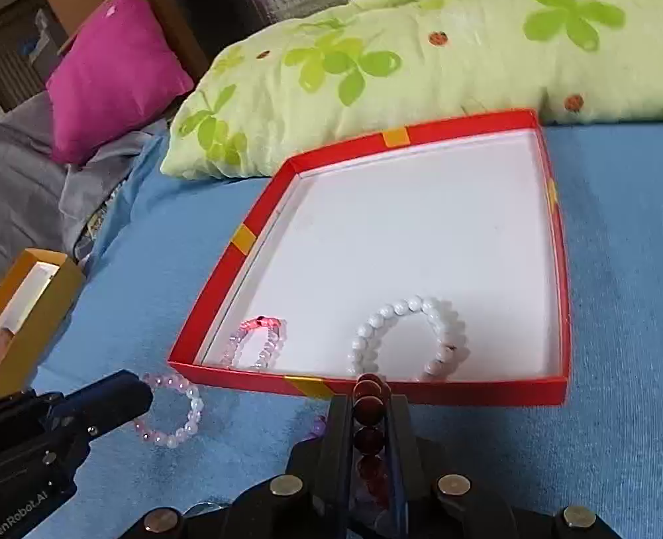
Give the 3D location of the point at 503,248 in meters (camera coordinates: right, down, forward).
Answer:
(0.115, -0.015, 0.256)

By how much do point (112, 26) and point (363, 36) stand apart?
0.718 metres

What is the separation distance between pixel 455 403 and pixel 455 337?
0.142ft

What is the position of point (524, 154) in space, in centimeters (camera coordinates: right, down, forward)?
(16.4, -10.2, 31.6)

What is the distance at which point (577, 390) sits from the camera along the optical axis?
175mm

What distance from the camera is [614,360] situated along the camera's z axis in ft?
0.575

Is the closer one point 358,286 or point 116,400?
point 116,400

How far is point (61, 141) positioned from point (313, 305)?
0.841 m

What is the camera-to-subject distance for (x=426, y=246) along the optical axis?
0.289 meters

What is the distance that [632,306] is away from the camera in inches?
7.48

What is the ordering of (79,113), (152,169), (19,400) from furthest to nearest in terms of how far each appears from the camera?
(79,113)
(152,169)
(19,400)

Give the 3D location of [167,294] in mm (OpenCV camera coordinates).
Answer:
(-178, 24, 419)

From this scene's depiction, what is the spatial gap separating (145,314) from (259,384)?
8.89 inches

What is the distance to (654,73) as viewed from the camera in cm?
24.7

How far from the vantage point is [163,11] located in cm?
79.3

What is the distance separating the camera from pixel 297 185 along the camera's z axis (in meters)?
0.445

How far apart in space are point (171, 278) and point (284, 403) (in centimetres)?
25.3

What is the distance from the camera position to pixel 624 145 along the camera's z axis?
28.2 centimetres

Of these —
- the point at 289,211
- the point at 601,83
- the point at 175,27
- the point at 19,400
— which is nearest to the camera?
the point at 19,400

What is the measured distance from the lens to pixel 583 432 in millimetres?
159

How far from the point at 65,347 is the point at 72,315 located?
7.1 centimetres

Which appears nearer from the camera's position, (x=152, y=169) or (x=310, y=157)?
(x=310, y=157)

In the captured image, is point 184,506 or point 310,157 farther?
point 310,157
